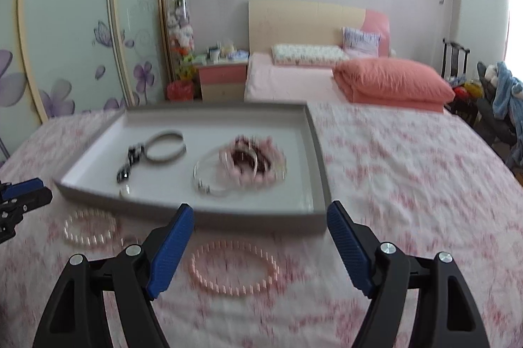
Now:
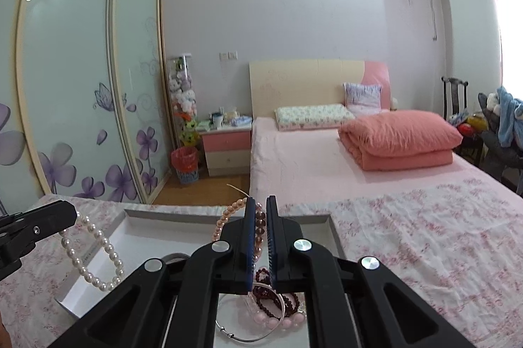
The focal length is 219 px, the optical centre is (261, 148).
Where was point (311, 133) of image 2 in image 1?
[306, 70]
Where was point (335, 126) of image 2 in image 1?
[330, 65]
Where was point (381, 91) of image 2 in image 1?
[380, 41]
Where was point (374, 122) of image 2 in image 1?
[367, 64]
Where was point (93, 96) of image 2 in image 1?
[92, 33]
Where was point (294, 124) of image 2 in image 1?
[290, 60]
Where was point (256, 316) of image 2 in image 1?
[231, 172]
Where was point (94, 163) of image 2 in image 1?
[92, 97]
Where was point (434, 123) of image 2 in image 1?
[428, 75]
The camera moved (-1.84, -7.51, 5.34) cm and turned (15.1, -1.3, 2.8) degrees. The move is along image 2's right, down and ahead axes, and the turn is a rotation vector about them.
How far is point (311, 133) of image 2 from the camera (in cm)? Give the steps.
In image 1: (306, 70)
Lens distortion: too large to triangulate
Depth by eye ≈ 163.1 cm
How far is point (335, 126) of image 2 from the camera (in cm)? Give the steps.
In image 1: (330, 65)
Lens distortion: too large to triangulate
Depth by eye ≈ 169.9 cm
